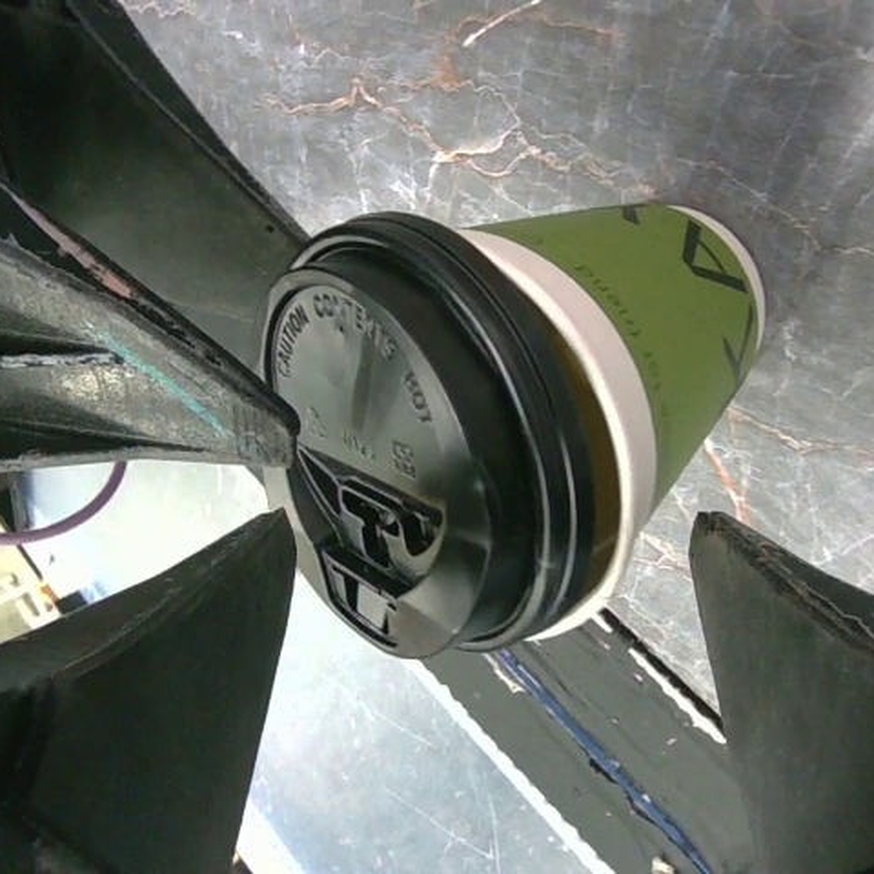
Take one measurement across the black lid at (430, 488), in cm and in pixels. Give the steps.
Real size ≈ 7.9 cm
Endpoints: (408, 216), (444, 646)
Size in pixels = √((444 − 408)² + (646 − 216)²) = 432 px
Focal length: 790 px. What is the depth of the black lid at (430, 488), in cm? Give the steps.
Distance = focal length × real size / size in pixels = 790 × 7.9 / 432 = 14.4 cm
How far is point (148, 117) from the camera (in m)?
0.157
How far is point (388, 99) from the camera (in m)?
0.286
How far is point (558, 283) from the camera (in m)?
0.146
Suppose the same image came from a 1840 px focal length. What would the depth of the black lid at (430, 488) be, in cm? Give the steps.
Distance = focal length × real size / size in pixels = 1840 × 7.9 / 432 = 33.6 cm
